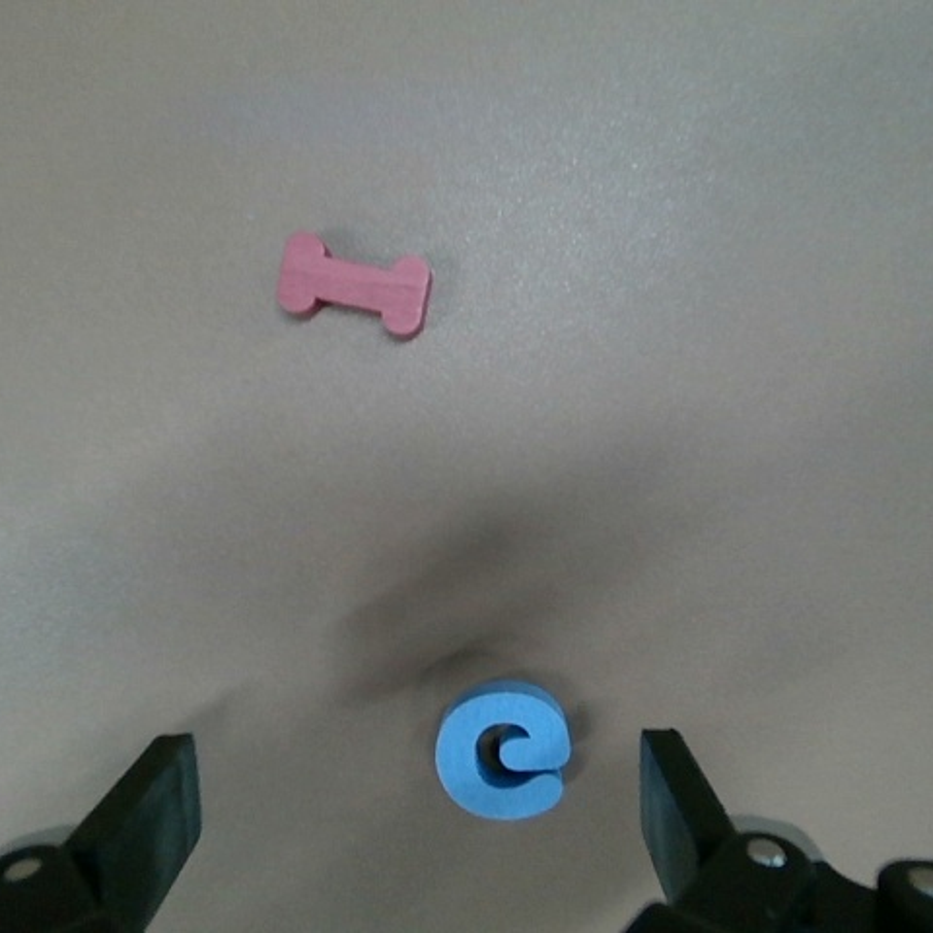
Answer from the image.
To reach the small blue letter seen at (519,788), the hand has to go right.
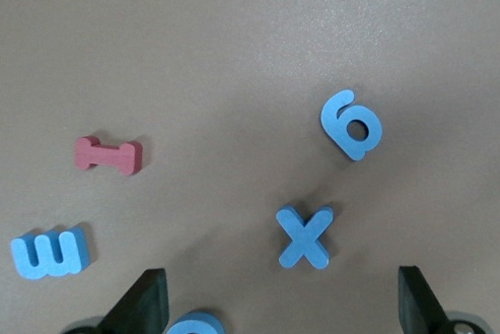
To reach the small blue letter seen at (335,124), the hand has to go right.
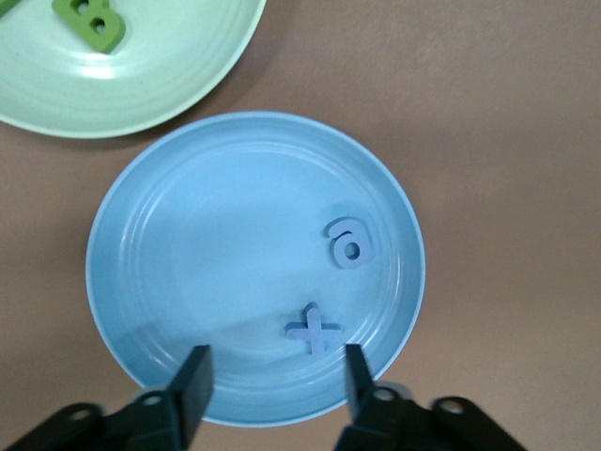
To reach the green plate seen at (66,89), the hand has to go left.
